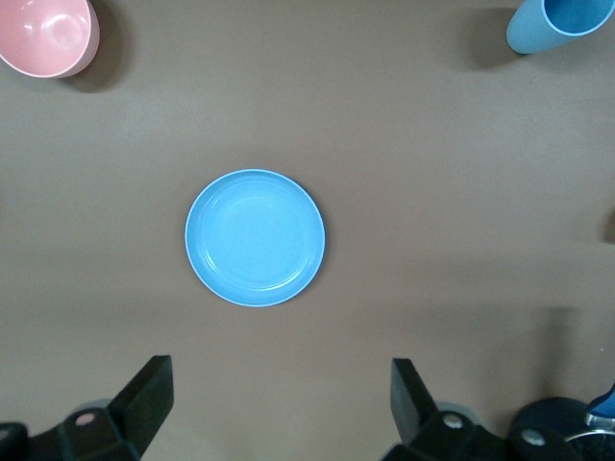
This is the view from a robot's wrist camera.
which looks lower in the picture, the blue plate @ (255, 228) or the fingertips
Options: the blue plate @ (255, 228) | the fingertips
the fingertips

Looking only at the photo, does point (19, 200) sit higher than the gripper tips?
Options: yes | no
yes

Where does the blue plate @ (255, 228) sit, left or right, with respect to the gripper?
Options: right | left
left

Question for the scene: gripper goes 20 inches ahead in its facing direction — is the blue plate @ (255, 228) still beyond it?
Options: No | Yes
No

